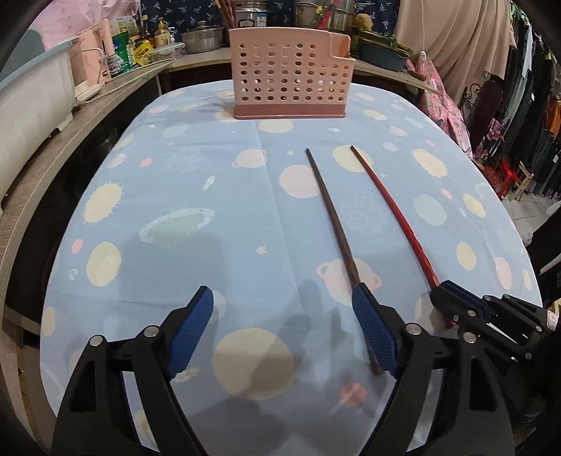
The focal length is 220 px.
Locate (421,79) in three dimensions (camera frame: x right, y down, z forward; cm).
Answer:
(65.9, -69.8, 67.1)

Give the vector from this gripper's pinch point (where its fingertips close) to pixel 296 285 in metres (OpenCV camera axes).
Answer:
(0.011, 0.008, 0.025)

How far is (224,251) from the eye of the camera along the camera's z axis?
169 millimetres

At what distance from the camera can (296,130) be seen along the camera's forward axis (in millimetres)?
280

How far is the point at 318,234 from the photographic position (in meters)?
0.182

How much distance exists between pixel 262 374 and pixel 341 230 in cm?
13.0

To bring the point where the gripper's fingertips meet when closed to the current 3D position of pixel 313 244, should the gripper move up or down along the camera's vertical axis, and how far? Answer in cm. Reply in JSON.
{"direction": "up", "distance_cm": 2.1}

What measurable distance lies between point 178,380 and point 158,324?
0.044 m

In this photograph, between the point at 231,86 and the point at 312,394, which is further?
the point at 231,86

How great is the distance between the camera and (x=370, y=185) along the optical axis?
222 mm

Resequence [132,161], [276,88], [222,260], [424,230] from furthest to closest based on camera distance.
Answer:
[276,88] > [132,161] > [424,230] > [222,260]

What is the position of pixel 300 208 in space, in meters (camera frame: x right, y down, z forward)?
(0.018, -0.017, 0.198)

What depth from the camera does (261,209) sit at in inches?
7.71

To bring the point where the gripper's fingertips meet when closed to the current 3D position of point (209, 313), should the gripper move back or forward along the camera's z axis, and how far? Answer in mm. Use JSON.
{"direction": "back", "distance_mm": 21}

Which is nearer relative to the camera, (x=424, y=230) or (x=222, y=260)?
(x=222, y=260)

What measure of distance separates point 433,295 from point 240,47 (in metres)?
0.357

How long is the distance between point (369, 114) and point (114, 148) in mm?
460

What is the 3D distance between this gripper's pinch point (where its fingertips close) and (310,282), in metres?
0.035

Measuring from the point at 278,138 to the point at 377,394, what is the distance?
0.290 m

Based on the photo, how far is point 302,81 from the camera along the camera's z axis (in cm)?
26.0

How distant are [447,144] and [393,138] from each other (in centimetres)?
15.9

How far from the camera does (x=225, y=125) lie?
0.288 meters

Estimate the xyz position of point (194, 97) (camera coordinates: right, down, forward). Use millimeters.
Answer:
(-183, -275, 370)

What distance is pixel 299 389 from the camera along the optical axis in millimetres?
111

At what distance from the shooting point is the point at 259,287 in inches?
6.04

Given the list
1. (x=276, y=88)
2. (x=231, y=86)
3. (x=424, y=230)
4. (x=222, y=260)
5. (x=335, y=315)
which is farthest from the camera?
(x=231, y=86)
